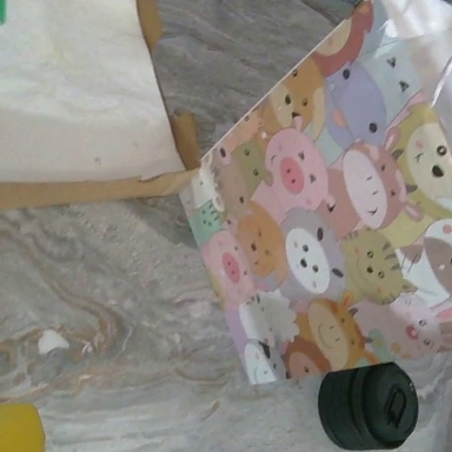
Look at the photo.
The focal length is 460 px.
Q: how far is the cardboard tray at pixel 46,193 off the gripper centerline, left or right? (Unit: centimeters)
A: left 17.1 centimeters
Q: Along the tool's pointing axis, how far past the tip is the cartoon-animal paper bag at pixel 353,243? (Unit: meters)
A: roughly 0.214 meters
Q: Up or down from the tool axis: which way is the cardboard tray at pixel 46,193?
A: down
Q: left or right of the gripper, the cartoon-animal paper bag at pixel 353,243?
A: right
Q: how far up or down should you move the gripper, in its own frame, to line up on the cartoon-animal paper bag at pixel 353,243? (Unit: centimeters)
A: down 5.4 centimeters
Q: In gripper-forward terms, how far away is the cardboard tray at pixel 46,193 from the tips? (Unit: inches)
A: roughly 10.5 inches
